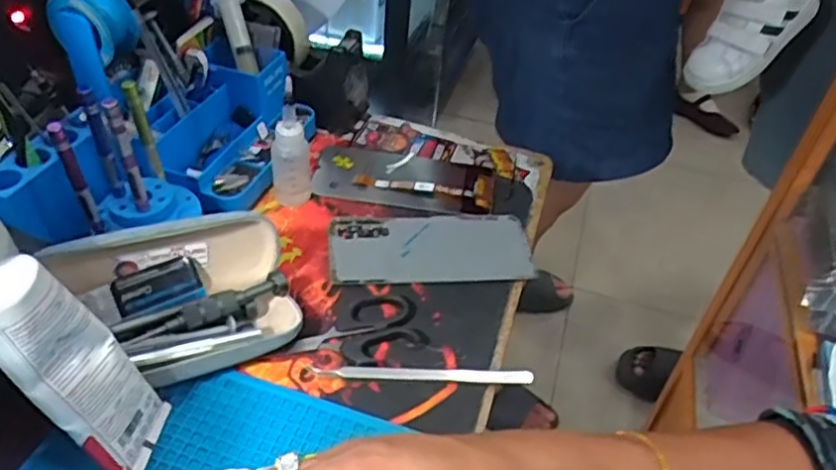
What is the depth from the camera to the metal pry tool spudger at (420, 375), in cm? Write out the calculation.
Opposite edges: (313, 373), (534, 378)
Actual size across the line of sight ≈ 14.6 cm
Apparent size = √((534 − 313)² + (378 − 373)²) = 221 px
Focal length ≈ 670 px
Distance from the camera = focal length × actual size / apparent size = 670 × 14.6 / 221 = 44.3 cm
